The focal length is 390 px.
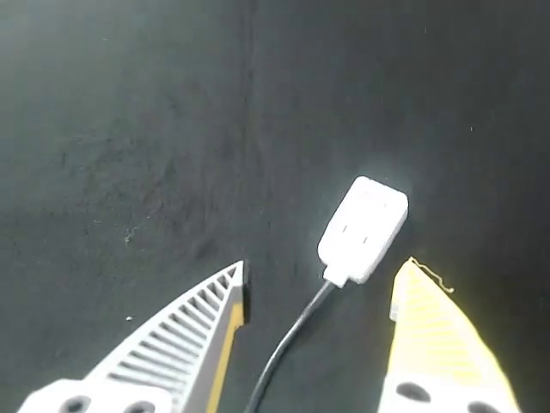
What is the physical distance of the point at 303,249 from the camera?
0.21 m

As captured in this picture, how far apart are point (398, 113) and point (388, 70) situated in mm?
29

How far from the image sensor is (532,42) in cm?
21.9

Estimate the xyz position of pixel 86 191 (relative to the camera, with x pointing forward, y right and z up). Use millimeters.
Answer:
(261, -119, 7)

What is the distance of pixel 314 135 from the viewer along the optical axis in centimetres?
23.3

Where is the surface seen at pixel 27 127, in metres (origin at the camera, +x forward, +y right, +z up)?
(0.291, -0.176, 0.055)

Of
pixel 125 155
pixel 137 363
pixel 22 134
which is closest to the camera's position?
pixel 137 363

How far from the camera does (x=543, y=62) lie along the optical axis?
214 millimetres

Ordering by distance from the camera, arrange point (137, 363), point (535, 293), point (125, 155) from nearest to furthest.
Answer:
1. point (137, 363)
2. point (535, 293)
3. point (125, 155)

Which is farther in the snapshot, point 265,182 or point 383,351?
point 265,182

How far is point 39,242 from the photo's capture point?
260 mm

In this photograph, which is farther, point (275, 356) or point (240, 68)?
point (240, 68)

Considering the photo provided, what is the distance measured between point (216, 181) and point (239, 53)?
0.302 ft

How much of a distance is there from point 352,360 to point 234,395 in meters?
0.06

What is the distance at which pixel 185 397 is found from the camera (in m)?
0.08

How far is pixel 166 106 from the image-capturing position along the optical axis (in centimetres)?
26.6

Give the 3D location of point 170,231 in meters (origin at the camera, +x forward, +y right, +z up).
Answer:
(0.238, -0.058, -0.018)

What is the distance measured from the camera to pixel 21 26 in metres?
0.33

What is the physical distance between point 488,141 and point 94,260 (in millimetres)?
239

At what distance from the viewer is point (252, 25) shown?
270mm

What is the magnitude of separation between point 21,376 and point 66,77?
8.22 inches

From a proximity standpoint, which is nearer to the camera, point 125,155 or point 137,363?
point 137,363

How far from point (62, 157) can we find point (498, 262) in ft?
0.90
